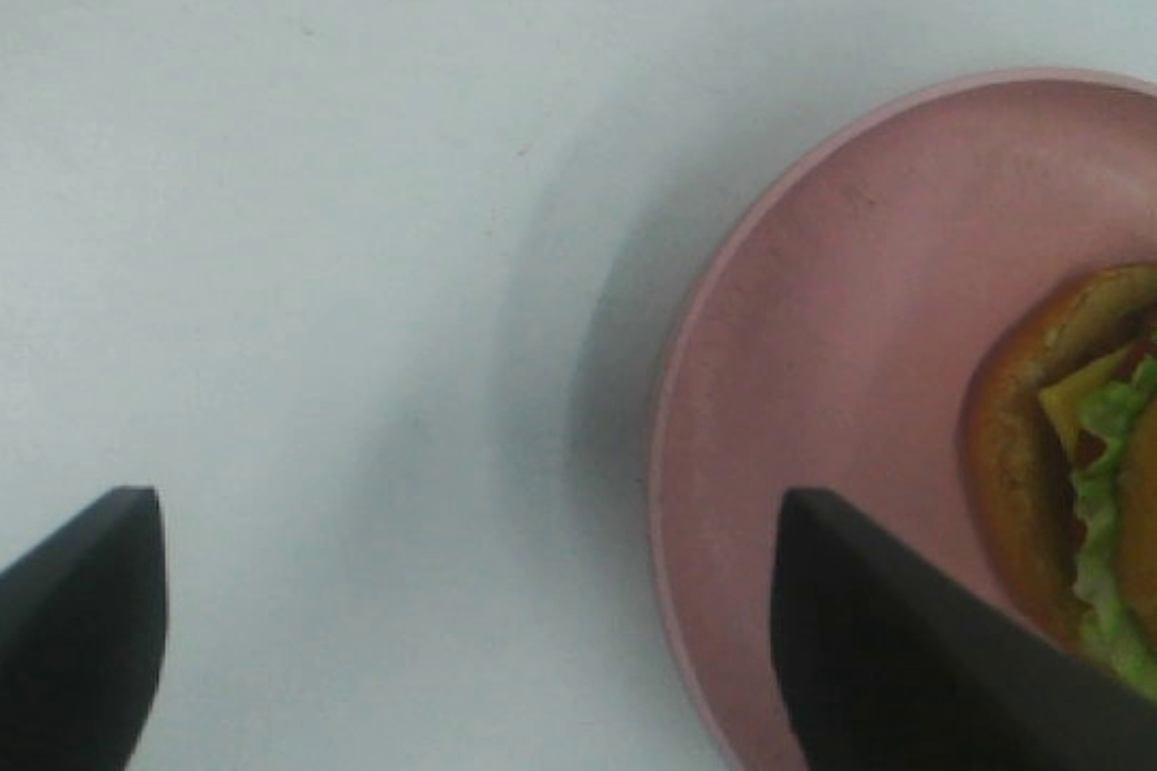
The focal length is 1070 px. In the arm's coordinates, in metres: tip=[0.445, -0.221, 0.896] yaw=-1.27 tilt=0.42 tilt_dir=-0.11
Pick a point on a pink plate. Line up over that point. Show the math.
Pink plate: at (840, 325)
Where the gripper would land: (357, 419)
Error right in the picture ≈ 0.126 m
Error up in the picture ≈ 0.024 m
Picture right, in the arm's axes = (cos(yaw), sin(yaw)) = (cos(-1.27), sin(-1.27)) = (0.296, -0.955)
Picture up, in the arm's axes = (-sin(yaw), cos(yaw)) = (0.955, 0.296)
Move = error right × picture right + error up × picture up = 0.126 × (0.296, -0.955) + 0.024 × (0.955, 0.296) = (0.060, -0.113) m
Target = tip + move = (0.445, -0.221) + (0.060, -0.113) = (0.505, -0.334) m
Length of the move = √(0.060² + (-0.113)²) = 0.128 m
Lined up before the move (within 0.02 m)? 0.128 ≥ 0.02, so no
